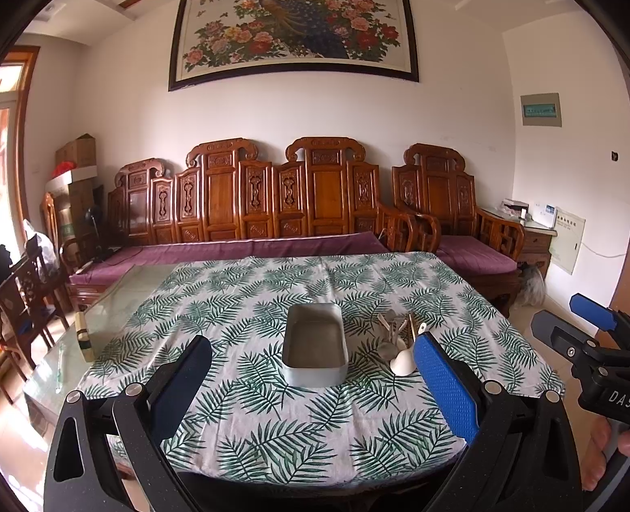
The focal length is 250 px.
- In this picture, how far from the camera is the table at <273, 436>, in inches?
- ~12.2 in
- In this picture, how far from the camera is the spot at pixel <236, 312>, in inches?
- ~24.8 in
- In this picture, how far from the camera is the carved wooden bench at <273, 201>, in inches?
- ~60.7 in
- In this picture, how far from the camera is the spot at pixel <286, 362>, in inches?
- ~17.6 in
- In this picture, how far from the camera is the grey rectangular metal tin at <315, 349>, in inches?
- ~19.8 in
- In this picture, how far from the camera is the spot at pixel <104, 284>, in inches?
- ~40.8 in
